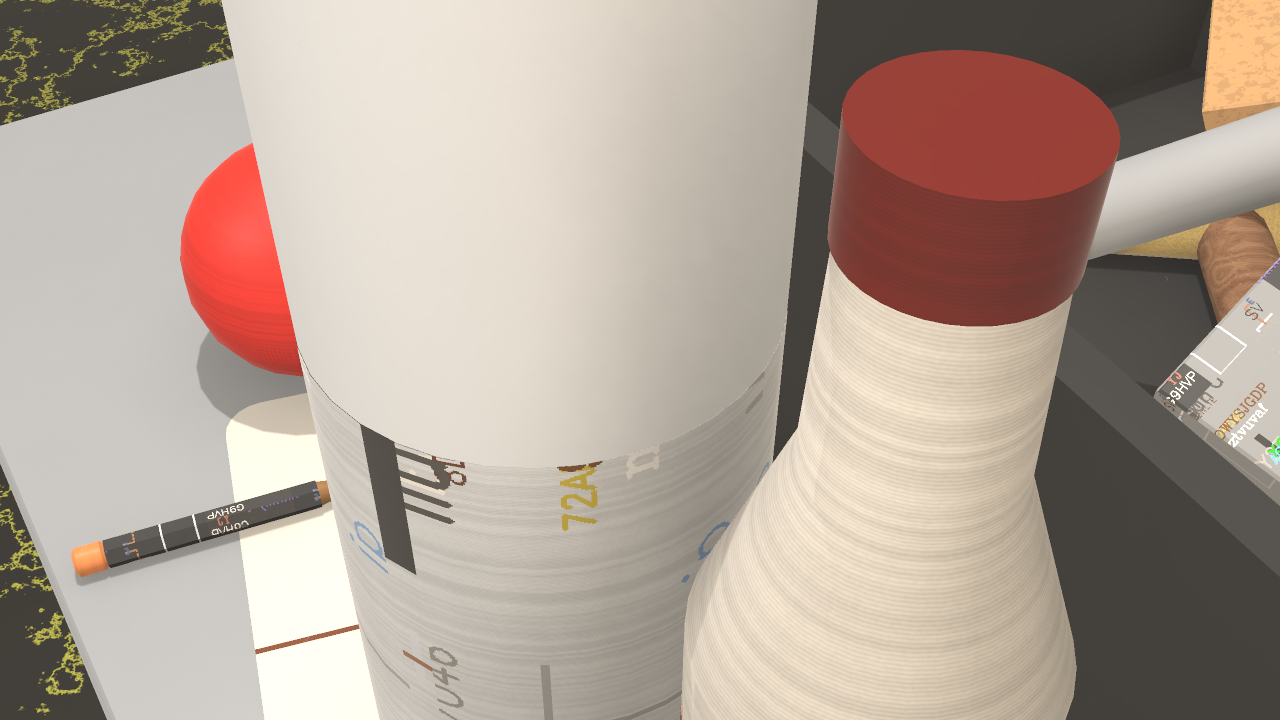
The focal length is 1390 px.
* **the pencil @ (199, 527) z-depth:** 401 mm
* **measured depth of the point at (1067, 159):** 146 mm
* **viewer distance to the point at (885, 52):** 504 mm
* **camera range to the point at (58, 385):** 455 mm
